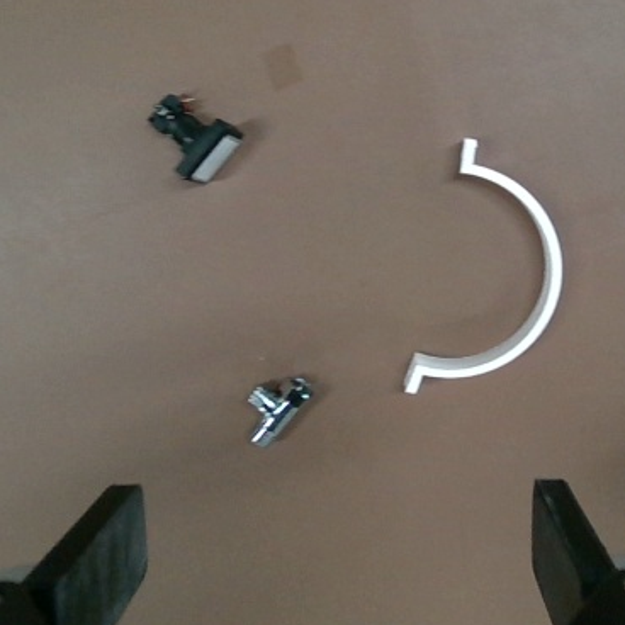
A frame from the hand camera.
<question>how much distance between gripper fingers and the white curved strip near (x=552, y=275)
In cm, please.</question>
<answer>34.6 cm</answer>
